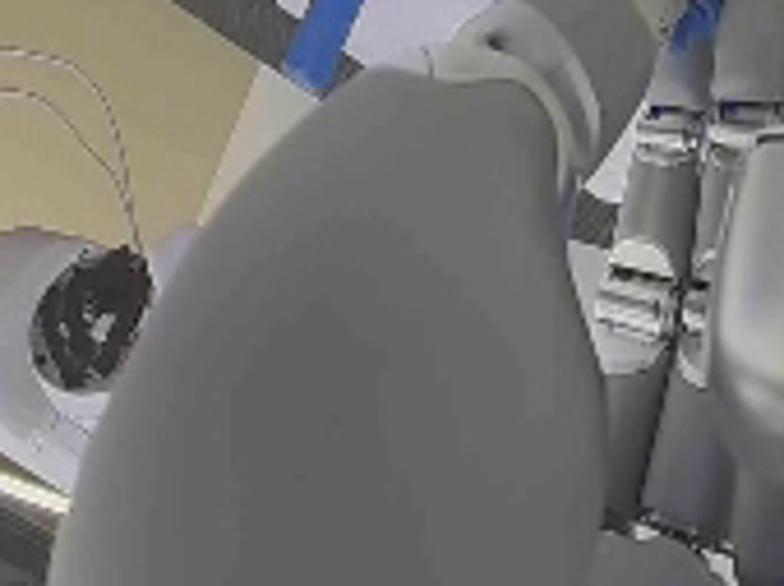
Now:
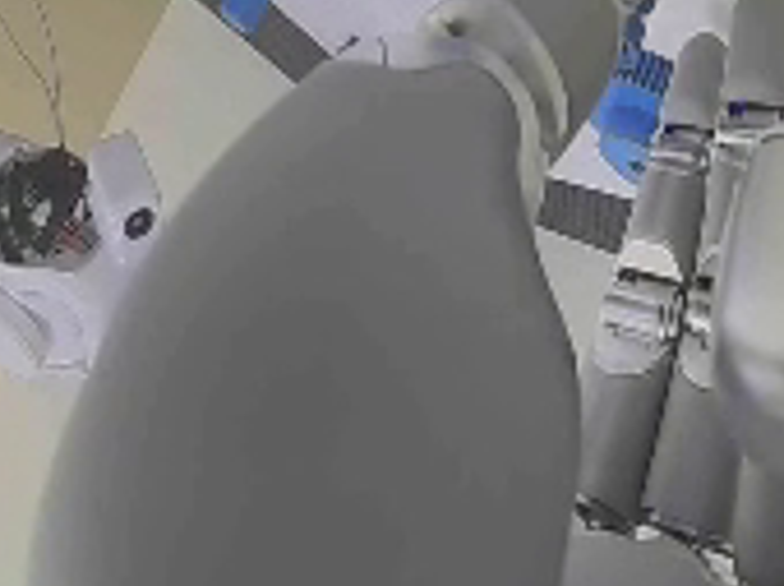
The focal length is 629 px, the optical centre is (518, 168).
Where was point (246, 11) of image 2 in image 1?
[315, 66]
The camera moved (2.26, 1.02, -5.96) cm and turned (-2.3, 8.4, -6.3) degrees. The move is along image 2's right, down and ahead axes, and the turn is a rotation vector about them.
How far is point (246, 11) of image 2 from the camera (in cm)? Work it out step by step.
Match in image 1: (315, 66)
Lens distortion: too large to triangulate
Depth by eye ≈ 23.8 cm
